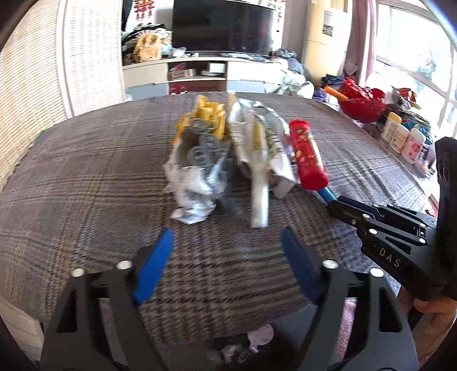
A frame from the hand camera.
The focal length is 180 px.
### Camera distance of the orange stick located at (335, 93)?
about 45.1cm

### Camera distance of the point at (124, 265)?
about 6.6cm

### Camera distance of the point at (213, 240)?
about 13.6cm

### Camera distance of the TV cabinet located at (200, 74)?
about 134.9cm

### Camera distance of the white tube located at (258, 186)?
about 14.7cm

